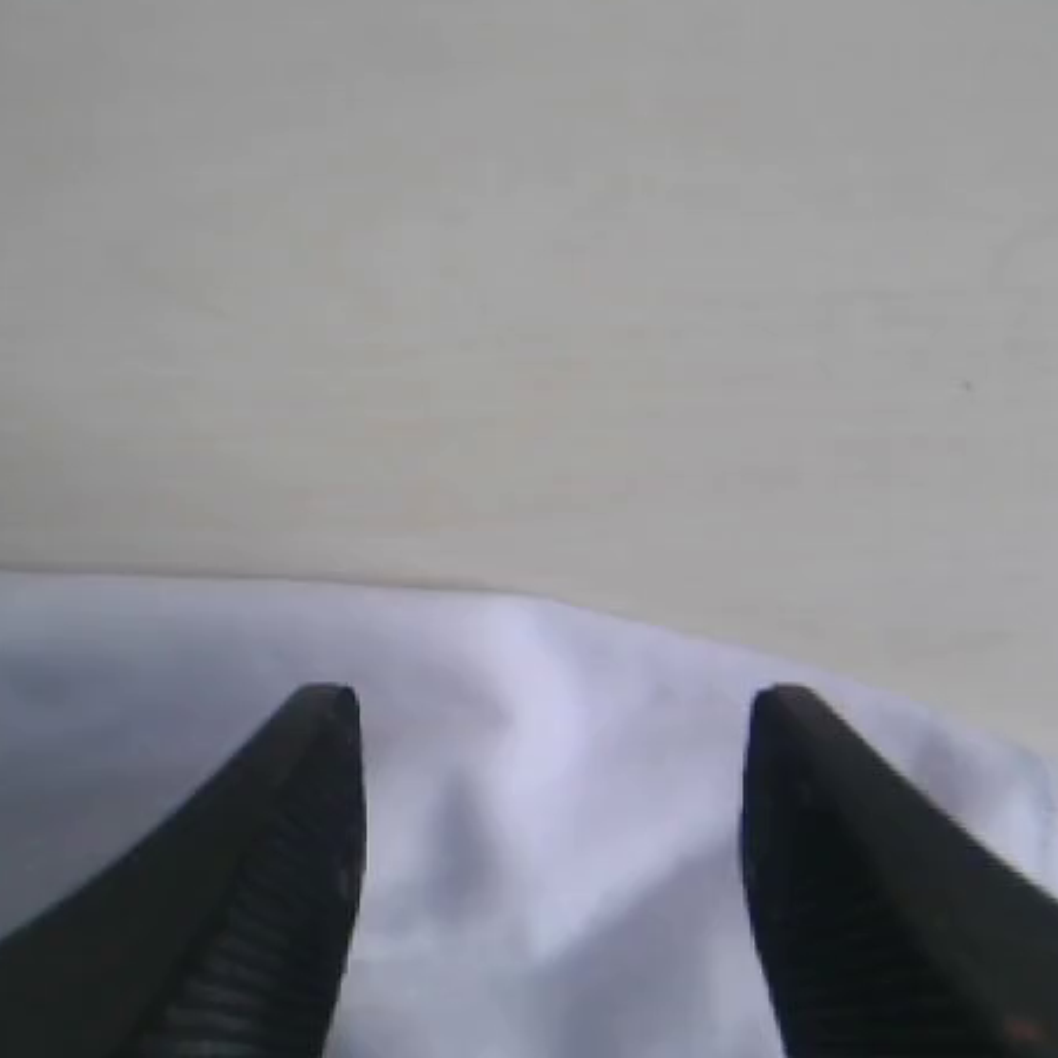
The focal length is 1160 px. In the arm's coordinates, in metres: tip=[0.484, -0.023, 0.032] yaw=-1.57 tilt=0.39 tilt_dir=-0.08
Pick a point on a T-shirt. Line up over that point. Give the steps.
T-shirt: pixel (553, 849)
Going straight down, the gripper lands at: (525, 672)
Error right in the image ≈ 0.005 m
Error up in the image ≈ -0.026 m
Image right, in the arm's axes = (cos(yaw), sin(yaw)) = (cos(-1.57), sin(-1.57)) = (0.001, -1.000)
Image up, in the arm's axes = (-sin(yaw), cos(yaw)) = (1.000, 0.001)
Move = error right * image right + error up * image up = 0.005 * (0.001, -1.000) + (-0.026) * (1.000, 0.001) = (-0.026, -0.005) m
Target = tip + move = (0.484, -0.023) + (-0.026, -0.005) = (0.458, -0.028) m
Distance to move = sqrt((-0.026)^2 + (-0.005)^2) = 0.026 m
Lined up before moving (within 0.02 m)? 0.026 >= 0.02, so no
